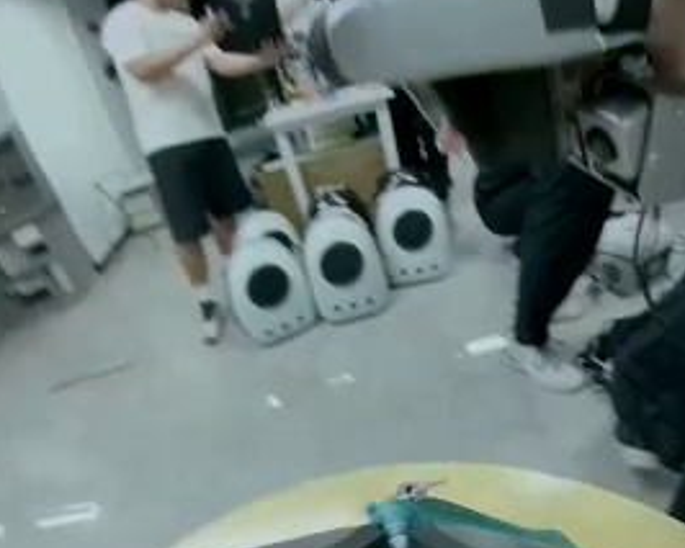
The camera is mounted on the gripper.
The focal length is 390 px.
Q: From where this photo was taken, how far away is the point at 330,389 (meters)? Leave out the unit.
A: 1.410
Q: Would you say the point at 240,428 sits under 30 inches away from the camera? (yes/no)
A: No.
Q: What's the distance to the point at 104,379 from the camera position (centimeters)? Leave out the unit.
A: 184.7
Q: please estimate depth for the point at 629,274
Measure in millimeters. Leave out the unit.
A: 1297
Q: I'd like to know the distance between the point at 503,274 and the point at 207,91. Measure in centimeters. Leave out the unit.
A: 159.7
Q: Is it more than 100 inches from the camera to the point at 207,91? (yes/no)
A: No.
